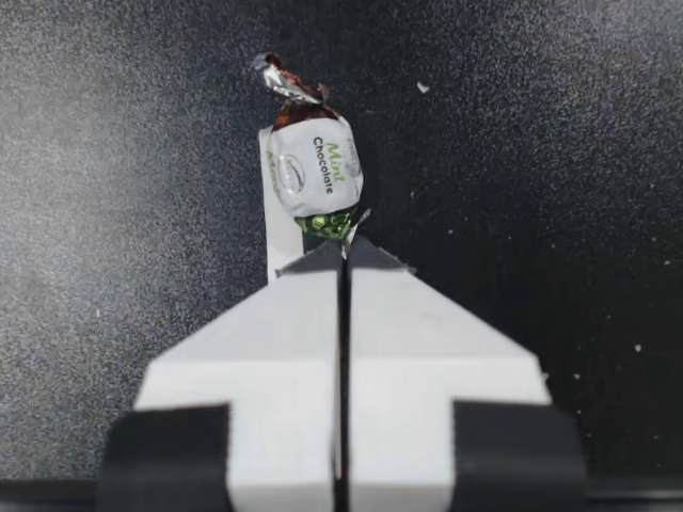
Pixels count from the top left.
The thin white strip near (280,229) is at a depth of 17.4 centimeters.
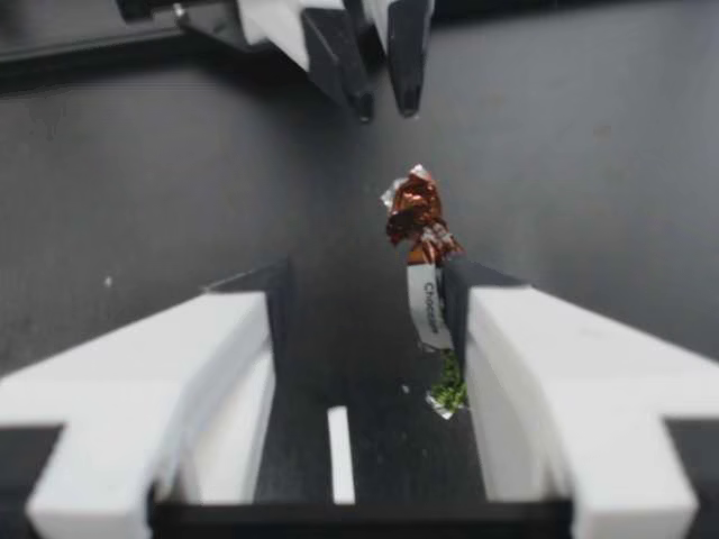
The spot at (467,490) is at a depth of 34.3 centimeters.
